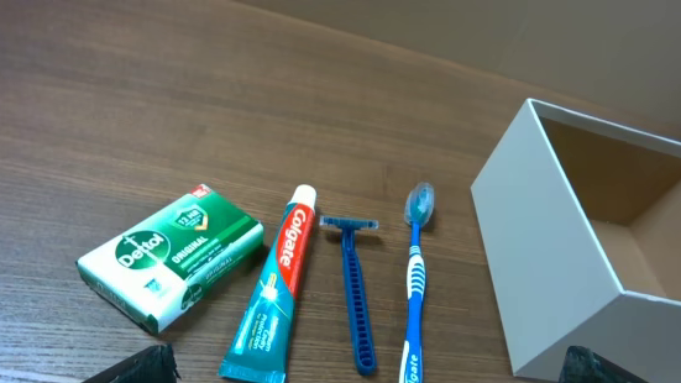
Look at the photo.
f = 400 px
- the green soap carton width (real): 5.4 cm
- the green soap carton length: 8.5 cm
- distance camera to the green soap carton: 21.4 cm
